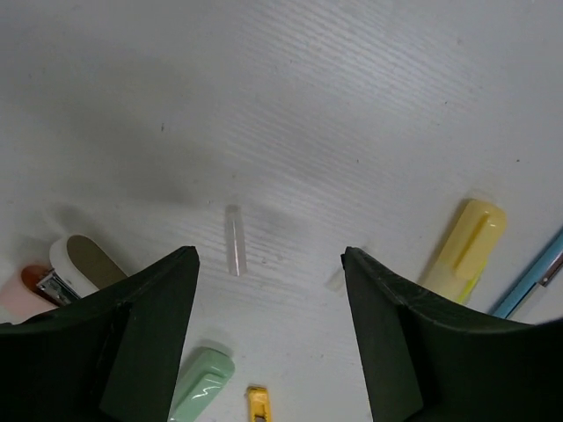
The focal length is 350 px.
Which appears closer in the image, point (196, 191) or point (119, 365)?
point (119, 365)

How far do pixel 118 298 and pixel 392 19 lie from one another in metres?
0.16

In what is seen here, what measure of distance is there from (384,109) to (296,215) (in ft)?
0.23

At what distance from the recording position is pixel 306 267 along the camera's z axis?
0.20 metres

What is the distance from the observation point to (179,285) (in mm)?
122

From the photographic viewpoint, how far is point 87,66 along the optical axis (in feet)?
0.46

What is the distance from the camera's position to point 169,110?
0.500 ft

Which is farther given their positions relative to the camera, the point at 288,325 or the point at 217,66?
the point at 288,325

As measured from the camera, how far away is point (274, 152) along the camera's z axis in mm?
168

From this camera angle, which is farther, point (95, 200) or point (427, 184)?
point (427, 184)

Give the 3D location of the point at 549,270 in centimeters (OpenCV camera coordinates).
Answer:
(17.5, 3.6, 22.4)

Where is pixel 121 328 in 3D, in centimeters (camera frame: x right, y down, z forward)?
(-3.8, 2.6, 8.0)

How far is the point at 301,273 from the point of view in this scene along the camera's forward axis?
0.20 meters

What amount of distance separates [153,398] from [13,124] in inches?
5.02

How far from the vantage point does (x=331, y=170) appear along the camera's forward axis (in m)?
0.18

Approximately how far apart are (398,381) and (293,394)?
178 mm

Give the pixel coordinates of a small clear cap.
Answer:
[235,240]

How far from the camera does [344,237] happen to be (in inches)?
7.64
